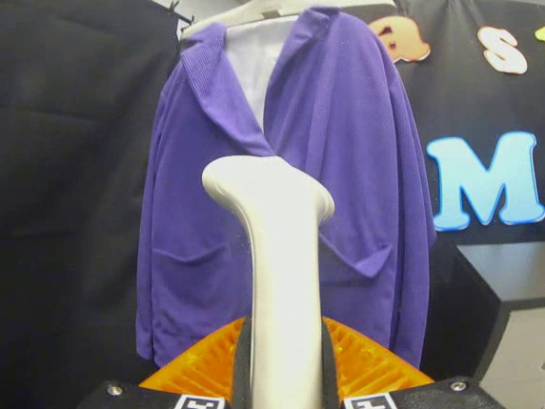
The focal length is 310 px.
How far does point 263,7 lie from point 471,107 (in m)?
0.717

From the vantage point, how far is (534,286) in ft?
0.778

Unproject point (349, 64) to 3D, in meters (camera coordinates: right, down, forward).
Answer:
(0.094, -0.197, 0.341)

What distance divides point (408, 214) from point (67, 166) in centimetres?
85.8

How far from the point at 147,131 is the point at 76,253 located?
558 mm

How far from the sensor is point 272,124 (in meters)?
0.369

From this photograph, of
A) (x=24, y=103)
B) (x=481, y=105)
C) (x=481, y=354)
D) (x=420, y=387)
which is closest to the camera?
(x=420, y=387)

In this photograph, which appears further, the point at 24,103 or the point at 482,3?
the point at 482,3

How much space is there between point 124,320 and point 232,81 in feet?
2.884

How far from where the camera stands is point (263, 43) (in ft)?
1.300

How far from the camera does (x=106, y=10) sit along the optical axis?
0.816 m

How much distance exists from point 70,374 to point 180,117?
910 millimetres

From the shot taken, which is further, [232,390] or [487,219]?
[487,219]

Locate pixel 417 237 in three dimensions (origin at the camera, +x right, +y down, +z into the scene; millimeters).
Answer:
(162, 45, 323)

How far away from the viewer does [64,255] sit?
0.727 meters

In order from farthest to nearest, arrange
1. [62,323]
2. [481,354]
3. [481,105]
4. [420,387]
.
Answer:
[481,105]
[62,323]
[481,354]
[420,387]

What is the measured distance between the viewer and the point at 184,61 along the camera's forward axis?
37.5cm

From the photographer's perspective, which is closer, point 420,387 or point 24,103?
point 420,387

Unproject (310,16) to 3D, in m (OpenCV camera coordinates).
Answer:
(0.049, -0.288, 0.347)

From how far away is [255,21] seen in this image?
1.359ft

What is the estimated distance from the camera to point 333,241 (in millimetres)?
322

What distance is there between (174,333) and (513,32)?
53.22 inches

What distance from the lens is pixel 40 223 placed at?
67.0cm
